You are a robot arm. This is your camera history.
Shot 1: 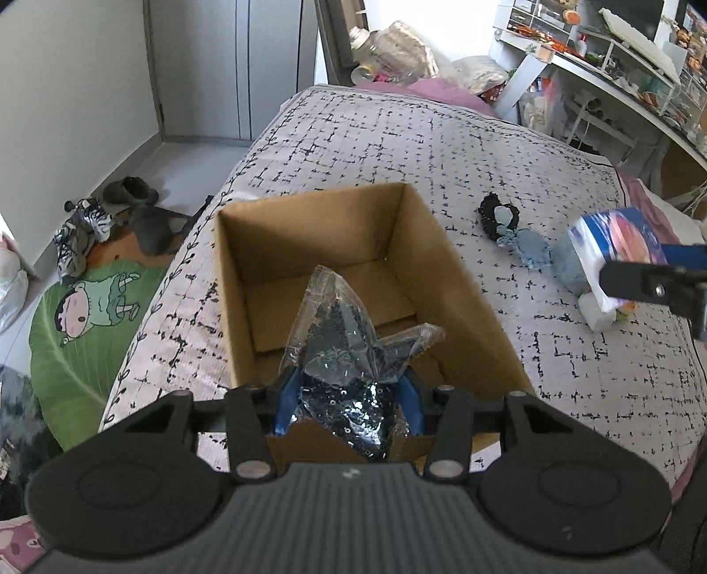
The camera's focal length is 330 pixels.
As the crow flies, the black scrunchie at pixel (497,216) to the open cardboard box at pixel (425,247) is 18.8 cm.
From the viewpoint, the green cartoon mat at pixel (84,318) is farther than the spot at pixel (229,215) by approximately 50.2 cm.
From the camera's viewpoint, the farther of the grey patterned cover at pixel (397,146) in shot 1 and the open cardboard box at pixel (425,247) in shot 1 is the grey patterned cover.
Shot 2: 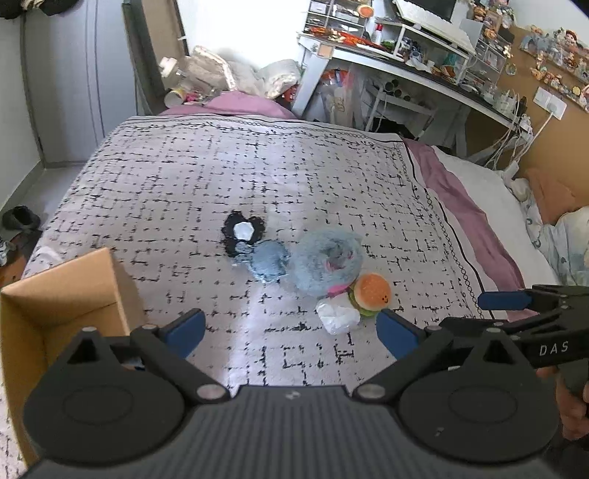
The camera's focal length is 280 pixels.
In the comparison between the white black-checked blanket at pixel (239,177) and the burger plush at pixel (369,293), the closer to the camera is the burger plush.
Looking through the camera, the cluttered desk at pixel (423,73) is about 67.0 cm away.
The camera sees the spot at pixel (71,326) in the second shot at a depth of 24.2 cm.
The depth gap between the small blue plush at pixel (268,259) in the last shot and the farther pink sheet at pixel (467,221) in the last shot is 17.4 cm.
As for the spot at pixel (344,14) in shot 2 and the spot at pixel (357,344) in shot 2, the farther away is the spot at pixel (344,14) in shot 2.
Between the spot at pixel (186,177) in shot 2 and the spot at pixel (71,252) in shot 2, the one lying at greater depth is the spot at pixel (186,177) in shot 2.
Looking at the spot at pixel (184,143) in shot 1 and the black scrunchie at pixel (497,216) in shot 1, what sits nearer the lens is the black scrunchie at pixel (497,216) in shot 1.
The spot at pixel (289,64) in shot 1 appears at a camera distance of 103.6 cm.
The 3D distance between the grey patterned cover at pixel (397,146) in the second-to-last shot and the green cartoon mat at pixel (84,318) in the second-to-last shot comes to 93.8 cm.
